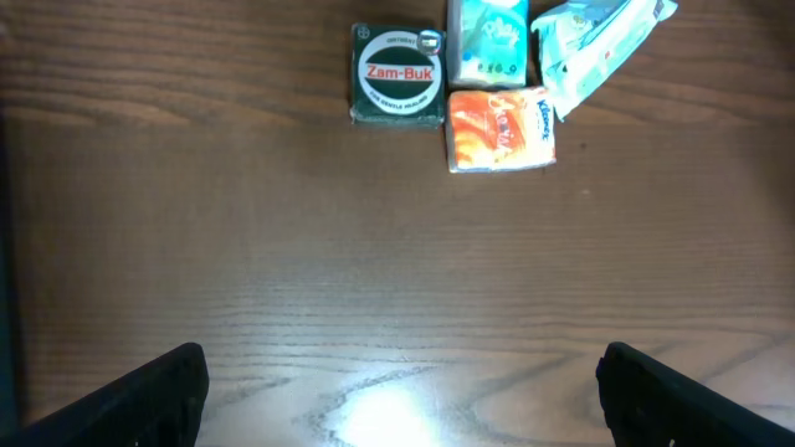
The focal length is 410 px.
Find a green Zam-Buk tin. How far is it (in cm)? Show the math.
Pixel: (399, 70)
Edges: (397, 124), (400, 28)
Apparent size = sqrt((400 - 397)**2 + (124 - 28)**2) = 96 px
Physical size ~ 6.5 cm
Depth = focal length * physical size / apparent size = 410 * 6.5 / 96 = 27.8 cm
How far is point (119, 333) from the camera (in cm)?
27.4
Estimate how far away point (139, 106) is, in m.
0.272
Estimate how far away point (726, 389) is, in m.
0.335
